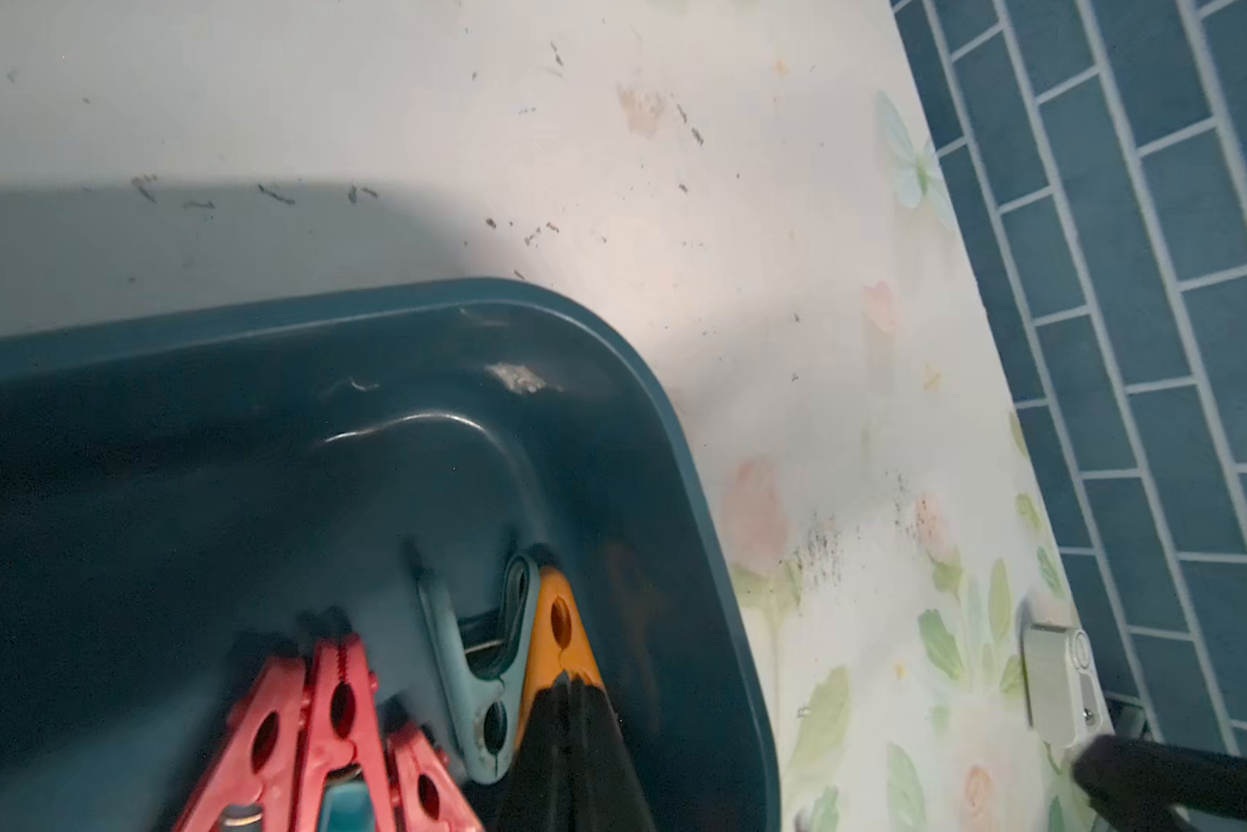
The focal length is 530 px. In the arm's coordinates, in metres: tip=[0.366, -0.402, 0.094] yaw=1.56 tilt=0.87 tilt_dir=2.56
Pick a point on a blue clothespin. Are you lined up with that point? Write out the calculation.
Blue clothespin: pixel (482, 692)
Spot straight below the gripper: (445, 632)
Offset right in the picture ~ 0.010 m
Offset up in the picture ~ -0.016 m
Picture right, in the arm's axes = (cos(yaw), sin(yaw)) = (cos(1.56), sin(1.56)) = (0.011, 1.000)
Picture up, in the arm's axes = (-sin(yaw), cos(yaw)) = (-1.000, 0.011)
Move = offset right * picture right + offset up * picture up = 0.010 * (0.011, 1.000) + (-0.016) * (-1.000, 0.011) = (0.016, 0.010) m
Target = tip + move = (0.366, -0.402) + (0.016, 0.010) = (0.382, -0.392) m
Length of the move = sqrt(0.016**2 + 0.010**2) = 0.019 m
Lined up (within 0.02 m)? 0.019 < 0.02, so yes
